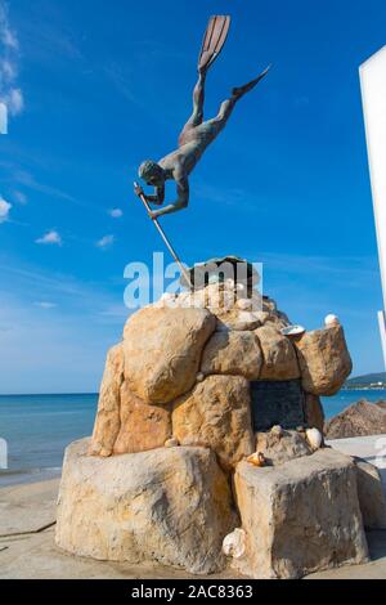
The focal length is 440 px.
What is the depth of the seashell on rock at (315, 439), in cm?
435.5
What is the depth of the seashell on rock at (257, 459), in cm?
384.4
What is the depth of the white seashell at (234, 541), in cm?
361.9
